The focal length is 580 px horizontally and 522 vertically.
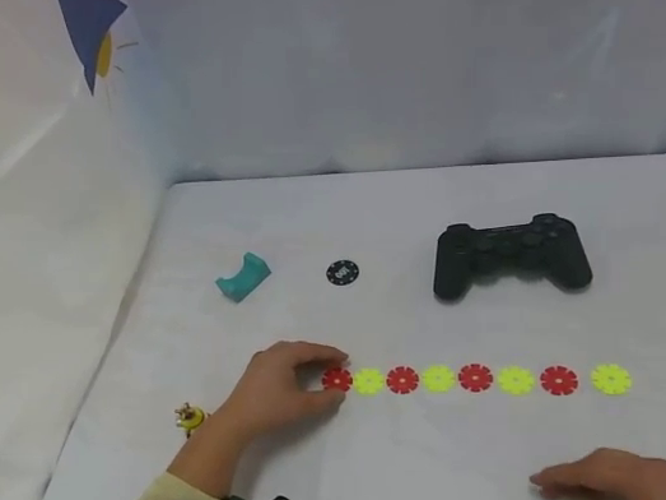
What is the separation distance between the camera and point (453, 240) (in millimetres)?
644

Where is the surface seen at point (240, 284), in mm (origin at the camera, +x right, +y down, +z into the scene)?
(-111, 46, 688)

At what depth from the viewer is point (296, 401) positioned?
53.9 cm

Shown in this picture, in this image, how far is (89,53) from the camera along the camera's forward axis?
2.003 feet

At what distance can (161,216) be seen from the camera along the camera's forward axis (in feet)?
2.719

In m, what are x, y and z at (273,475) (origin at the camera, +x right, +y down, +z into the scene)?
(-0.059, 0.249, 0.552)

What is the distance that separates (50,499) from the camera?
0.572 m

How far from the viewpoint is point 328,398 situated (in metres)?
0.564

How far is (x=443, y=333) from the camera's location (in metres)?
0.622

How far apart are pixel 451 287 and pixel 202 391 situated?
0.295m

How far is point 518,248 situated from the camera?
2.039 ft

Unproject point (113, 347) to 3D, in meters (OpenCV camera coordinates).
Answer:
(-0.266, 0.131, 0.676)

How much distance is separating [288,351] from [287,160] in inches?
13.78

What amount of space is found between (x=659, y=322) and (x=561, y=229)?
135mm

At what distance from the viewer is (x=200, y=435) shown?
494mm
